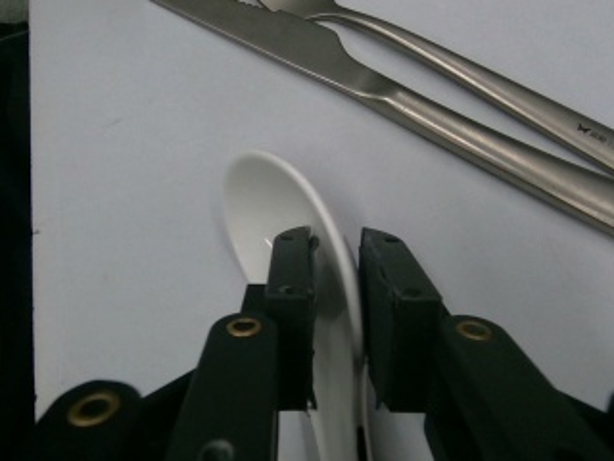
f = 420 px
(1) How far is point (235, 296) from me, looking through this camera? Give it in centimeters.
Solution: approximately 11.6 centimeters
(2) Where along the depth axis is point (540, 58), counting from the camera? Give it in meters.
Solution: approximately 0.142 meters
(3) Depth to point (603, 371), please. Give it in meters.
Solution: approximately 0.104 meters
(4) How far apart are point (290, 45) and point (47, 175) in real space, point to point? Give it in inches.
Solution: approximately 3.8 inches
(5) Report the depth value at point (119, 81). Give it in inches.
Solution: approximately 6.0 inches
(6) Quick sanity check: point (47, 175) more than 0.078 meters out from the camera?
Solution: yes
